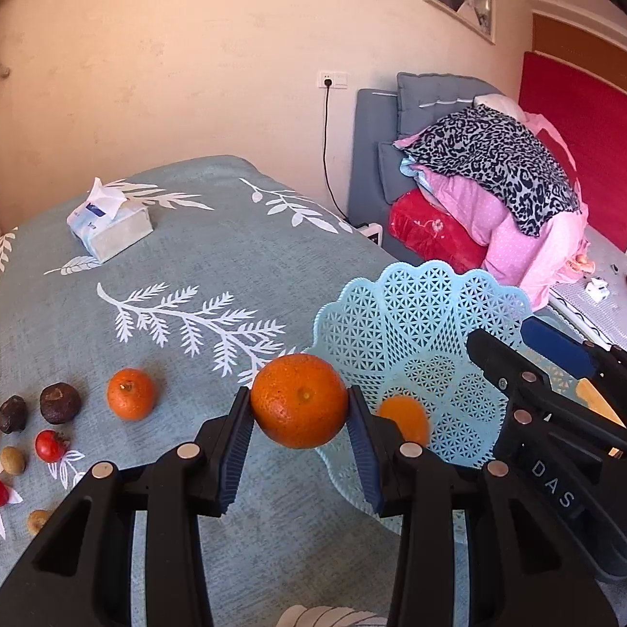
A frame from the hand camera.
[INFO] true width of the bigger orange @ [298, 392]: 37 mm
[INFO] farther item, the bigger orange @ [298, 392] vs the oval orange fruit @ [132, 395]: the oval orange fruit
